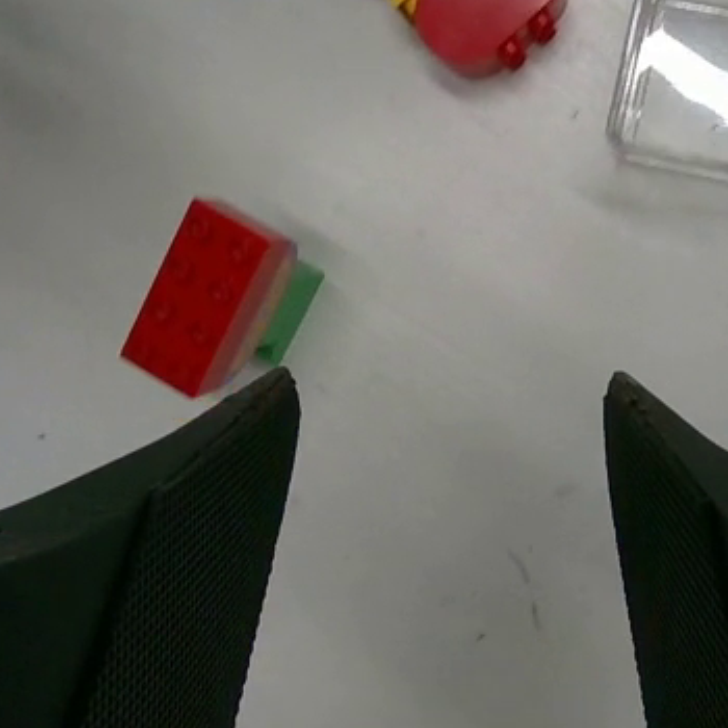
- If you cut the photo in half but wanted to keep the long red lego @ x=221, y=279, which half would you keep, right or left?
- Left.
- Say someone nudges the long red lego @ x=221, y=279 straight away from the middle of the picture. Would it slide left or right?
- Left.
